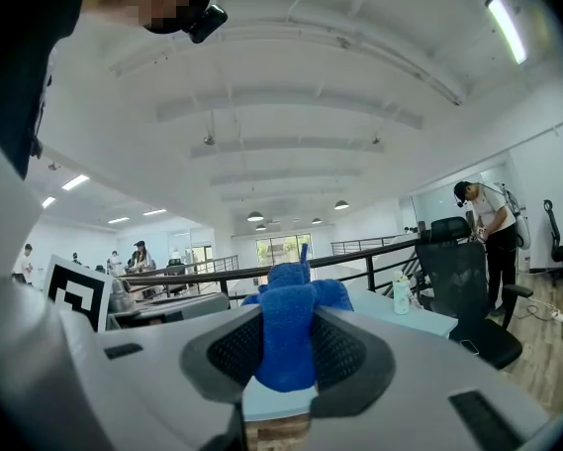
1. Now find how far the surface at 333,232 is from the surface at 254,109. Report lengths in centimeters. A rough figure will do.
~656 cm
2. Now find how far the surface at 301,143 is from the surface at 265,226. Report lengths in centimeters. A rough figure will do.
~457 cm
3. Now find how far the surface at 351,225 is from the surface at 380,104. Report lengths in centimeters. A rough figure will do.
~494 cm
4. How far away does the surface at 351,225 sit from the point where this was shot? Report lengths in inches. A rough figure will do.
~248 in
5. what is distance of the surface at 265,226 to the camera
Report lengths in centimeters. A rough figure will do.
~743 cm
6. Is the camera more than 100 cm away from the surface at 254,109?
Yes
